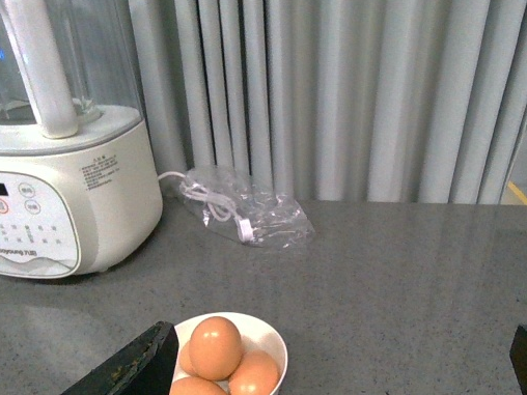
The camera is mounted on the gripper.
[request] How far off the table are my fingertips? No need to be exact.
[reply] roughly 23 cm
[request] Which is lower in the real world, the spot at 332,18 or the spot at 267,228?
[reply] the spot at 267,228
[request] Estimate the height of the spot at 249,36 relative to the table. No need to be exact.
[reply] roughly 26 cm
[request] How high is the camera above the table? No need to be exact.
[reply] roughly 30 cm
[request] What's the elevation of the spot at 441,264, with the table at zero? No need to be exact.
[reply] roughly 0 cm
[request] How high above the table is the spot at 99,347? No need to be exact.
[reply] roughly 0 cm
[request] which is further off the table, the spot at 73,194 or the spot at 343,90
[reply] the spot at 343,90
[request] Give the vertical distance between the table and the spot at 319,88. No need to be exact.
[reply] roughly 19 cm
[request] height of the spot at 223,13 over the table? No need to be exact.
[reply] roughly 29 cm
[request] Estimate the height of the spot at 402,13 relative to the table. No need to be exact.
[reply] roughly 30 cm
